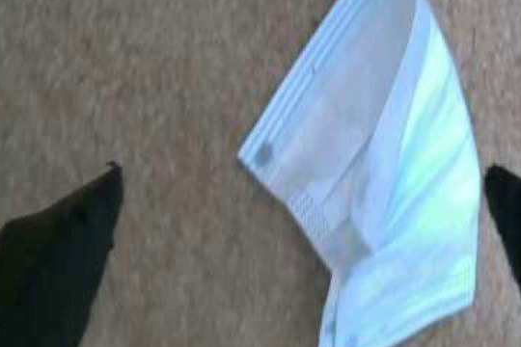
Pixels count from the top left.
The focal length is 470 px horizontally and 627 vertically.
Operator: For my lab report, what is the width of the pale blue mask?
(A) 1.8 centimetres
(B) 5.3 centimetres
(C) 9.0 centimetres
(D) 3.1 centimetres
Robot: (C)
